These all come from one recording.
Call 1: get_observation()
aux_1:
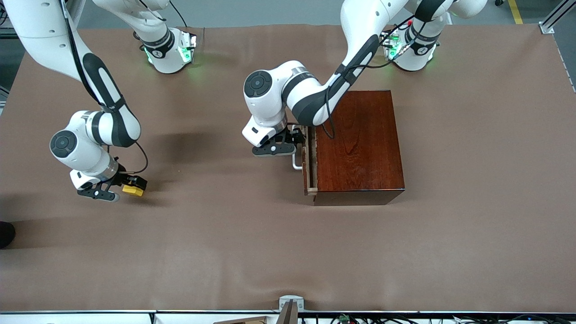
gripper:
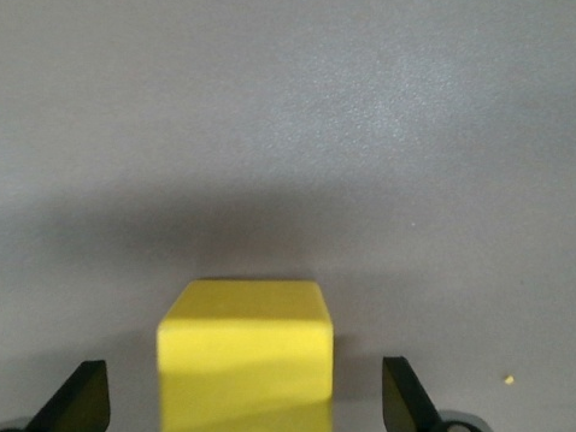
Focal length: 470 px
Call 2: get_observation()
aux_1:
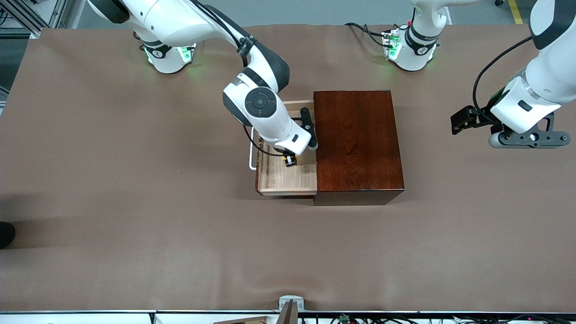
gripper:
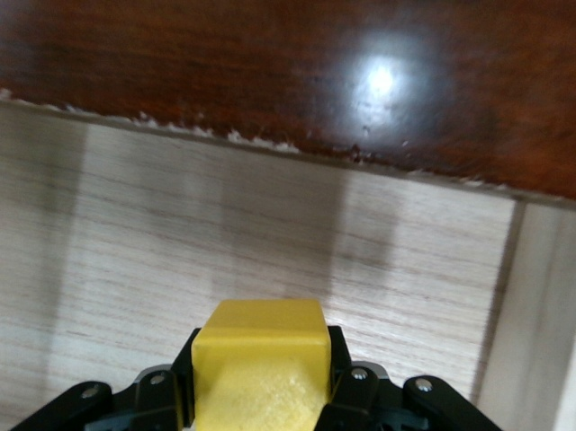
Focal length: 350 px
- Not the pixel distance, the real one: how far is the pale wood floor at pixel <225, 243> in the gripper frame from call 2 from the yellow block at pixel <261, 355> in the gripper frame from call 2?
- 7.6 centimeters.
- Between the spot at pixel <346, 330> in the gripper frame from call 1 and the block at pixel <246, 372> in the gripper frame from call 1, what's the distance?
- 5.9 centimeters.
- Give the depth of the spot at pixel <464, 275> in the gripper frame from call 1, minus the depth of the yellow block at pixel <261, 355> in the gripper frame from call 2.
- 5.6 centimeters.
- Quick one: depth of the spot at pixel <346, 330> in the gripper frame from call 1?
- 18.3 centimeters.
